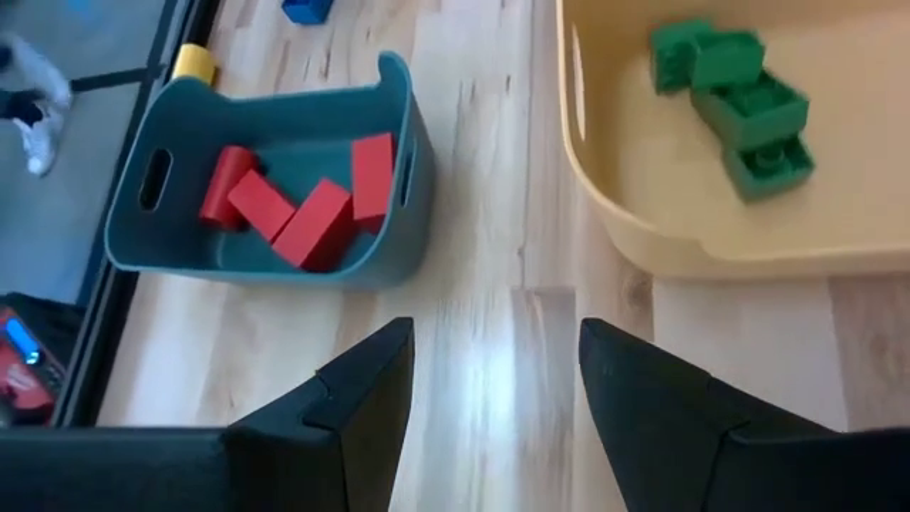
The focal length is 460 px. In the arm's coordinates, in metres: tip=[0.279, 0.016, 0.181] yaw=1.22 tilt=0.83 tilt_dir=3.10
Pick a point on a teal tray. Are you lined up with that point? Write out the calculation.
Teal tray: pixel (299, 128)
Going straight down, the gripper lands at: (573, 415)
Gap right in the picture ≈ -0.180 m
Gap up in the picture ≈ 0.211 m
Picture right, in the arm's axes = (cos(yaw), sin(yaw)) = (cos(1.22), sin(1.22)) = (0.344, 0.939)
Picture up, in the arm's axes = (-sin(yaw), cos(yaw)) = (-0.939, 0.344)
Move = gap right × picture right + gap up × picture up = -0.180 × (0.344, 0.939) + 0.211 × (-0.939, 0.344) = (-0.260, -0.096) m
Target = tip + move = (0.279, 0.016) + (-0.260, -0.096) = (0.019, -0.080) m
Distance to move = √((-0.260)² + (-0.096)²) = 0.277 m
Lined up (within 0.02 m)? 0.277 ≥ 0.02, so no
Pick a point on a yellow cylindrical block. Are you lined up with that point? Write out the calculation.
Yellow cylindrical block: pixel (194, 64)
Going straight down, the gripper lands at: (573, 415)
Gap right in the picture ≈ -0.297 m
Gap up in the picture ≈ 0.302 m
Picture right, in the arm's axes = (cos(yaw), sin(yaw)) = (cos(1.22), sin(1.22)) = (0.344, 0.939)
Picture up, in the arm's axes = (-sin(yaw), cos(yaw)) = (-0.939, 0.344)
Move = gap right × picture right + gap up × picture up = -0.297 × (0.344, 0.939) + 0.302 × (-0.939, 0.344) = (-0.386, -0.175) m
Target = tip + move = (0.279, 0.016) + (-0.386, -0.175) = (-0.107, -0.159) m
Distance to move = √((-0.386)² + (-0.175)²) = 0.424 m
Lined up (within 0.02 m)? 0.424 ≥ 0.02, so no
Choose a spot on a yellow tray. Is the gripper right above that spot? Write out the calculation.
Yellow tray: pixel (829, 228)
Going straight down, the gripper lands at: (573, 415)
Gap right in the picture ≈ 0.146 m
Gap up in the picture ≈ 0.090 m
Picture right, in the arm's axes = (cos(yaw), sin(yaw)) = (cos(1.22), sin(1.22)) = (0.344, 0.939)
Picture up, in the arm's axes = (-sin(yaw), cos(yaw)) = (-0.939, 0.344)
Move = gap right × picture right + gap up × picture up = 0.146 × (0.344, 0.939) + 0.090 × (-0.939, 0.344) = (-0.034, 0.168) m
Target = tip + move = (0.279, 0.016) + (-0.034, 0.168) = (0.245, 0.184) m
Distance to move = √((-0.034)² + 0.168²) = 0.171 m
Lined up (within 0.02 m)? 0.171 ≥ 0.02, so no
